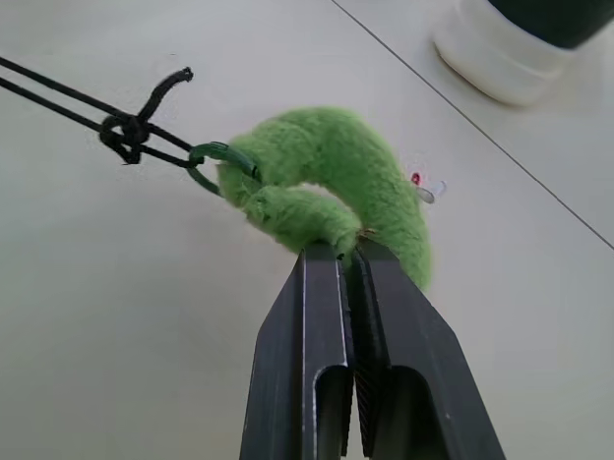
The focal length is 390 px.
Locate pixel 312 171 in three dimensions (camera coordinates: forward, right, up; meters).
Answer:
(0.110, 0.001, 0.017)

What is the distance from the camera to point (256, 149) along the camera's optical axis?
10.3 cm

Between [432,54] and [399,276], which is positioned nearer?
[399,276]

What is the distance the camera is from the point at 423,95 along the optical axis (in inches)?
10.07

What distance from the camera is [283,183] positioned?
10.5 centimetres

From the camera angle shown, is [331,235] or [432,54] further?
[432,54]

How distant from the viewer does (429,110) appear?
9.79 inches

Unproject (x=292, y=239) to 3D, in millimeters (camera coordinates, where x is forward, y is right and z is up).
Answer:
(96, -4, -2)

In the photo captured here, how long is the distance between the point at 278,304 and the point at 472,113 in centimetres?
23.8

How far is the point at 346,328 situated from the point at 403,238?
4.8cm

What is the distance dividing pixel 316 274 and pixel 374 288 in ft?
0.035

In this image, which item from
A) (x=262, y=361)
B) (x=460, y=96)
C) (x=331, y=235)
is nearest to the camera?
(x=262, y=361)

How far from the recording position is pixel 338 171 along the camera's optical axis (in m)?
0.112

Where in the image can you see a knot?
(129, 130)

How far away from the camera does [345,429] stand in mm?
63

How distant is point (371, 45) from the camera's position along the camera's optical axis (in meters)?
0.267

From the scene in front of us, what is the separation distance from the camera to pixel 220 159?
0.105m
